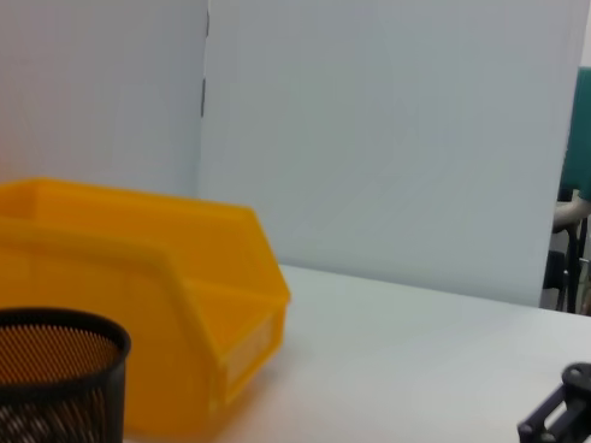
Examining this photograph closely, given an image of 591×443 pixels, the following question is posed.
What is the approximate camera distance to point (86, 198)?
551 millimetres

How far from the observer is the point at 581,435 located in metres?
0.290

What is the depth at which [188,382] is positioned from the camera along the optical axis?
40.9cm

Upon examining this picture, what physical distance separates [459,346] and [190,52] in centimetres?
42.4

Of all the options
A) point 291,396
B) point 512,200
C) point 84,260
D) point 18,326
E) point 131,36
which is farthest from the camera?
point 512,200

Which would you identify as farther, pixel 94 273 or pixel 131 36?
pixel 131 36

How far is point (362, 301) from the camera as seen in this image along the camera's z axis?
74.1 cm

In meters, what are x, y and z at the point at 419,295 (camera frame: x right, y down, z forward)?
(0.131, 0.079, 0.784)

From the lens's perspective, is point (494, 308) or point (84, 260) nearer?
point (84, 260)

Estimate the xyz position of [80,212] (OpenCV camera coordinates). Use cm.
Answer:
(-16.3, -0.7, 55.2)

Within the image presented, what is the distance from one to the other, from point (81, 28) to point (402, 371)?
37.8cm

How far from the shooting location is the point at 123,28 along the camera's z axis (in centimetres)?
66.2

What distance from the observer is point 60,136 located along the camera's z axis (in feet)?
1.957

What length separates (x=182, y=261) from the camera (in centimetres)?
53.6

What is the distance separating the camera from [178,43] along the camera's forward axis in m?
0.774

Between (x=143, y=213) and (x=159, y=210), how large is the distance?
13mm

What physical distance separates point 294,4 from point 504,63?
0.761 ft

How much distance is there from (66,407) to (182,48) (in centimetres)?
57.8

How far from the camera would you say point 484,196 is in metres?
0.792

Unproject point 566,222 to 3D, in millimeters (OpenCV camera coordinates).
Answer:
(559, 1, 1549)

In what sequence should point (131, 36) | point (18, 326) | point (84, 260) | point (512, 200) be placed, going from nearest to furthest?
point (18, 326) < point (84, 260) < point (131, 36) < point (512, 200)

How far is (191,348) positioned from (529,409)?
0.859ft
